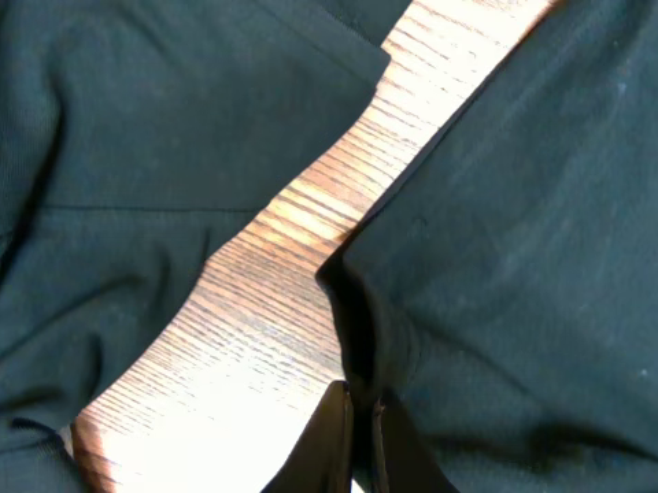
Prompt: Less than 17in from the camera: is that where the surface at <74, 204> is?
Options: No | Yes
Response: Yes

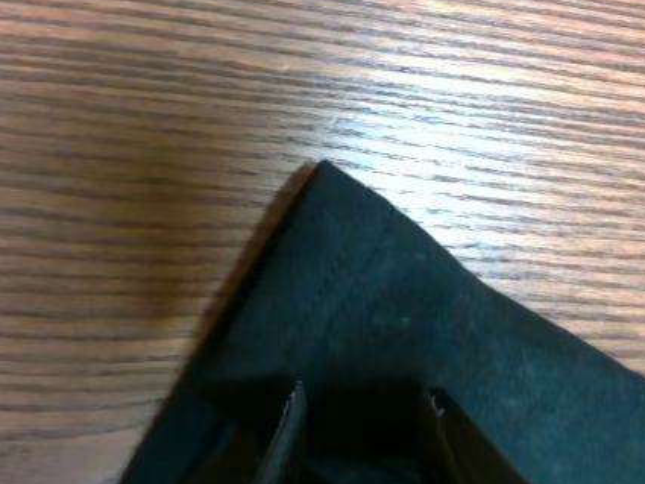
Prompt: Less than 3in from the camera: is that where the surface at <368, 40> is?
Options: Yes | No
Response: No

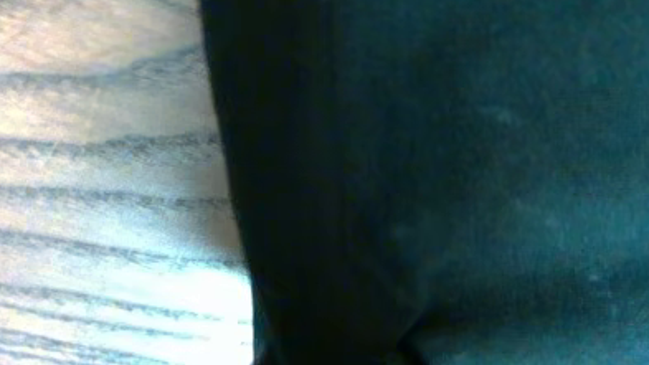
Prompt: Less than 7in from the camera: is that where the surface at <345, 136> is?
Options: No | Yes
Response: Yes

